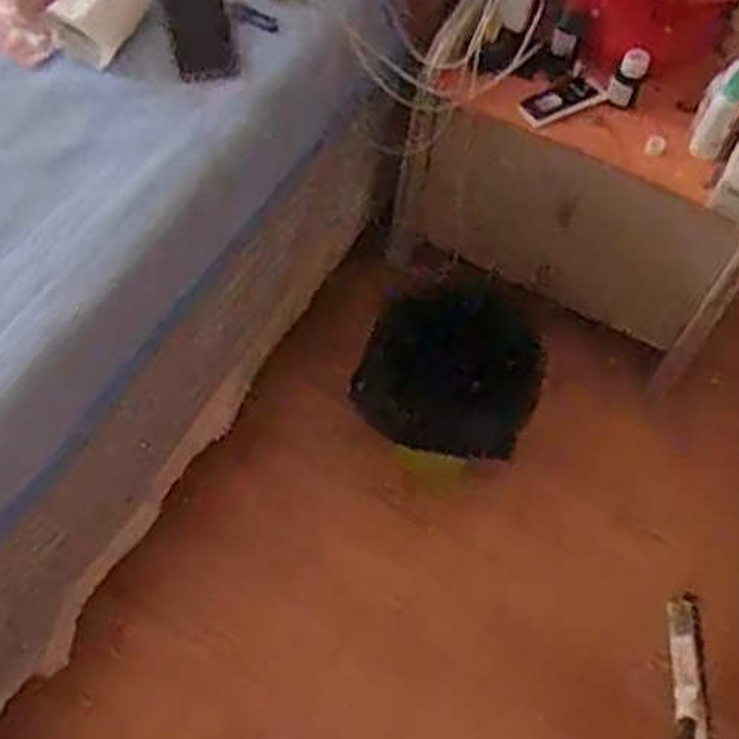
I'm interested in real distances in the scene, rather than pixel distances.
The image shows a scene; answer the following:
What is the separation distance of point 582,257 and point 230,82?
1.980 feet

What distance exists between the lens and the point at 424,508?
149.5cm

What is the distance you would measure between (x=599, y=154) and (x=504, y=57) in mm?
184

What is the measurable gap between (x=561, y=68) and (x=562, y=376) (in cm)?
45.5

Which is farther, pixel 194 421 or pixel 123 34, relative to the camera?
pixel 194 421

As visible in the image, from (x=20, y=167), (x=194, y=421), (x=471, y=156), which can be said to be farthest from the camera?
(x=471, y=156)

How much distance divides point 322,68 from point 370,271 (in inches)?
14.96

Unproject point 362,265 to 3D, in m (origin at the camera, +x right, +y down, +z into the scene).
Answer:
(-0.012, -0.165, 1.488)

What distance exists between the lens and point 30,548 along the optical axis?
109.8 centimetres

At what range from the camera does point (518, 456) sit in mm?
1482

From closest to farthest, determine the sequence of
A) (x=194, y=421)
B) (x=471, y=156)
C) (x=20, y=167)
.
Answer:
(x=20, y=167) < (x=194, y=421) < (x=471, y=156)

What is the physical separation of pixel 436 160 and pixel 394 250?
0.148m

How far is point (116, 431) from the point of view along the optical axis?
1131mm

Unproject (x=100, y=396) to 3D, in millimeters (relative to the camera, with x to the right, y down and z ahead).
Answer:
(-318, 32, 1083)

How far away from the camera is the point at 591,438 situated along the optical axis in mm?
1478

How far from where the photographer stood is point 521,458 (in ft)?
4.869

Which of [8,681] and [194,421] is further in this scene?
[194,421]

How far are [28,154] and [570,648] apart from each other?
1041 mm

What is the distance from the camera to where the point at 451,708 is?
55.96 inches

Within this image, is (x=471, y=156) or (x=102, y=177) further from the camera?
(x=471, y=156)

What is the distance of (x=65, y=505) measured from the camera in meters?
1.116

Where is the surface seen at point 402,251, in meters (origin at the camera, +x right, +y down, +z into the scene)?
(0.051, -0.183, 1.467)

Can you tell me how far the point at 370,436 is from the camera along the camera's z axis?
1507 millimetres
